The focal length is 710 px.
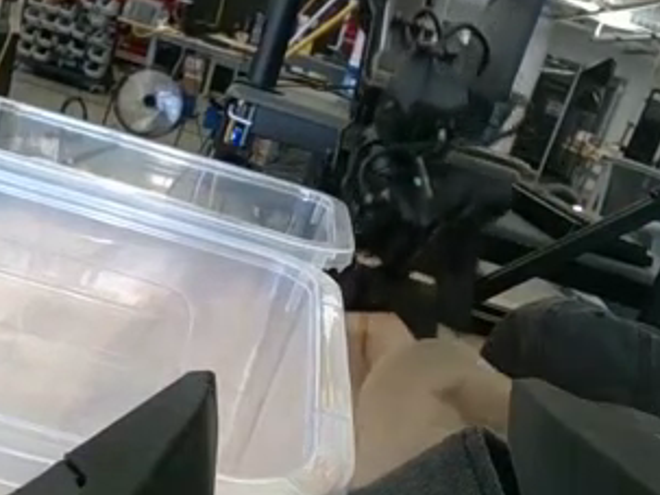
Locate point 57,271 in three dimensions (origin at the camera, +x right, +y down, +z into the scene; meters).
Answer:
(-0.141, 0.013, 0.361)

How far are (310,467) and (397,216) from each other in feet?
1.246

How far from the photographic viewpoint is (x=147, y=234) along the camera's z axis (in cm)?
34.7

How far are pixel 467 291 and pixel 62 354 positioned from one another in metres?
0.333

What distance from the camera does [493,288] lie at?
98.8 centimetres

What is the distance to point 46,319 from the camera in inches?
14.38

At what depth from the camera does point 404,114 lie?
0.555 metres

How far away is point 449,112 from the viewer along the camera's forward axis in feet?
1.822

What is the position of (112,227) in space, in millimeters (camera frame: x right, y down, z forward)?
(-106, -9, 341)

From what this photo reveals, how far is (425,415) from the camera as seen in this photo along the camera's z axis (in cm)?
51.6

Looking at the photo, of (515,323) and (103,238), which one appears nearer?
(103,238)

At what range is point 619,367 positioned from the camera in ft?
2.073

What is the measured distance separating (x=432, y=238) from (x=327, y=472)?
39.3 cm

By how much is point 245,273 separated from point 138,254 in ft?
0.202

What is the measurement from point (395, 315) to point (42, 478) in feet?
1.743

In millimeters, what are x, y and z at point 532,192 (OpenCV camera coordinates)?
(354, -94, 1255)

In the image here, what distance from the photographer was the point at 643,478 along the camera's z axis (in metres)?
0.073

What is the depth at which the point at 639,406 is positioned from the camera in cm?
61.2

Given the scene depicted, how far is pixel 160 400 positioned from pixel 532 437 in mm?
52

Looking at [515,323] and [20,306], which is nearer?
[20,306]
